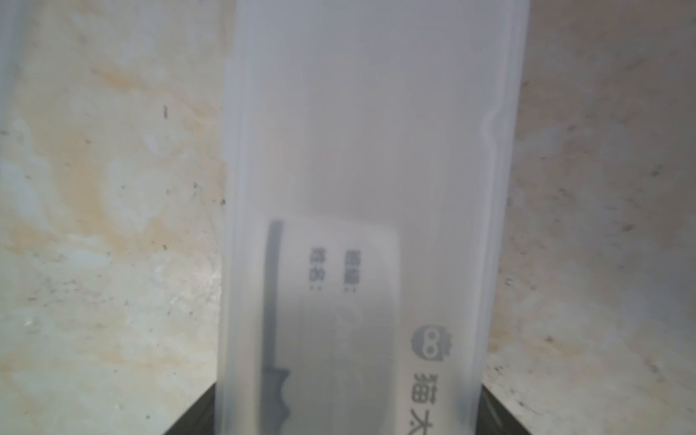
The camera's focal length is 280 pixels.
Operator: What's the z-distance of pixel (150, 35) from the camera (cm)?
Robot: 10.2 centimeters
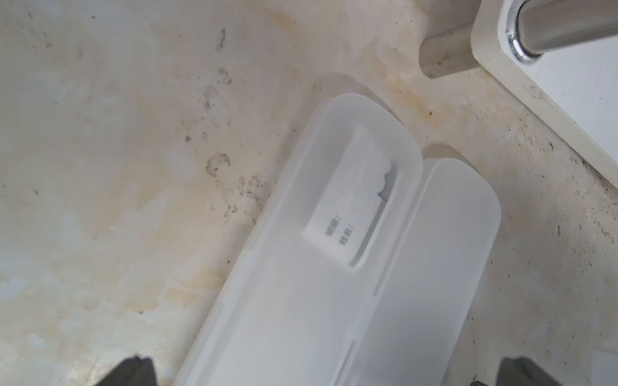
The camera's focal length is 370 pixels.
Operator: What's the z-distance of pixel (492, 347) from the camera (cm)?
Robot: 28.2 centimeters
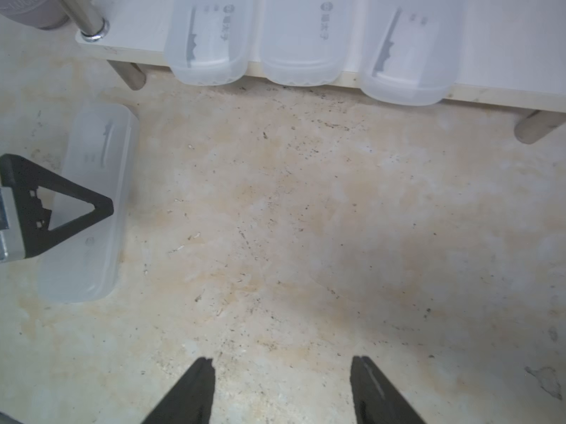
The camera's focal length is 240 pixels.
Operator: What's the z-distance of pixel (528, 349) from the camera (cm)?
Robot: 18.1 centimeters
